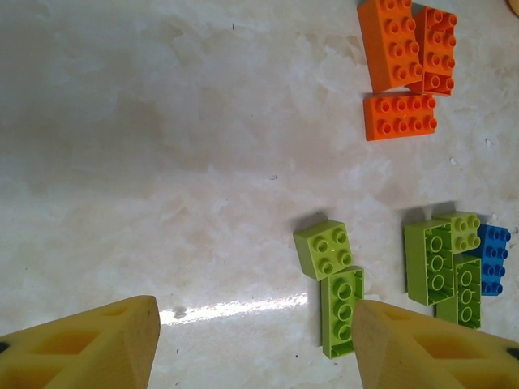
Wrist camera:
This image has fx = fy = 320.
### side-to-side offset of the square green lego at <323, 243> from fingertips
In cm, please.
Right: 4.5 cm.

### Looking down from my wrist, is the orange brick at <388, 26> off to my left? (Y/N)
N.

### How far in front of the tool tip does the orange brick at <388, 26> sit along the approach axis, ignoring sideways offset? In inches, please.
7.2 in.

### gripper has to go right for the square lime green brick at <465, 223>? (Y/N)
Y.

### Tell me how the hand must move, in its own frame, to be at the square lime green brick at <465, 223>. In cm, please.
Right: 17.4 cm, down: 6.3 cm and forward: 15.8 cm.

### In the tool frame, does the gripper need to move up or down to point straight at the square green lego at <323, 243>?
Down.

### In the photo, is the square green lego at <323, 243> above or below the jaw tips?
Above.

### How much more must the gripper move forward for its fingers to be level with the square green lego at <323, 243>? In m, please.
0.110 m.

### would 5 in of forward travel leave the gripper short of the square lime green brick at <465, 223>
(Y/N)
Y.

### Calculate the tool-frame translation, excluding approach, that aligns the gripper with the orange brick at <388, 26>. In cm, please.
Right: 9.2 cm and up: 8.2 cm.

